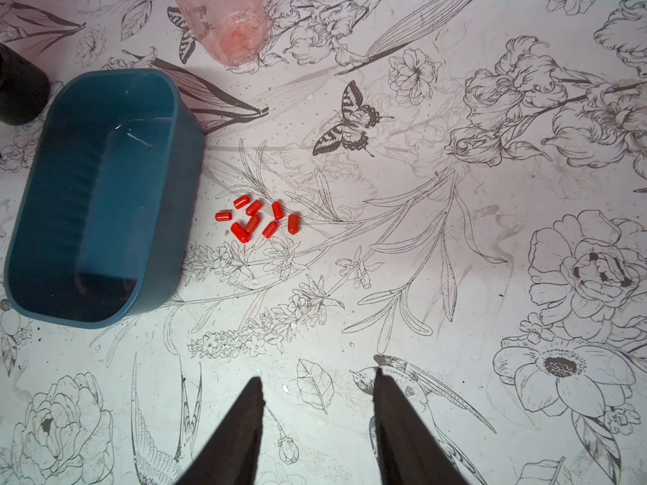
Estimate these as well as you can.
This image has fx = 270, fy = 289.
jaw tips to the dark teal storage box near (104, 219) forward along the gripper's axis: 9.8 inches
the dark teal storage box side relative to gripper (left/right): left
